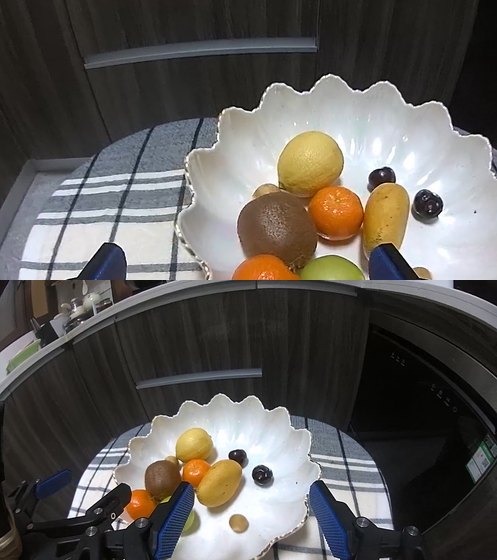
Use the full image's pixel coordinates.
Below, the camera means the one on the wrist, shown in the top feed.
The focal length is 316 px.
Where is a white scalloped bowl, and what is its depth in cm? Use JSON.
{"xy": [431, 127], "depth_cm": 28.5}
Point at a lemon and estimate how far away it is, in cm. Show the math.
Location: (309, 163)
Edges: (282, 150), (338, 178)
Size in the image = √((338 - 282)² + (178 - 150)²) = 63 px
True size ≈ 5.4 cm
Distance = focal length × true size / size in the image = 316 × 5.4 / 63 = 27.1 cm
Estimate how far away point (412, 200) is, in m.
0.279
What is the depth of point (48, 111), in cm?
80.6
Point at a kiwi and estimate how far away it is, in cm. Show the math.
Location: (278, 229)
Edges: (238, 216), (317, 238)
Size in the image = √((317 - 238)² + (238 - 216)²) = 82 px
True size ≈ 6.0 cm
Distance = focal length × true size / size in the image = 316 × 6.0 / 82 = 23.1 cm
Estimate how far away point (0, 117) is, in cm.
79.1
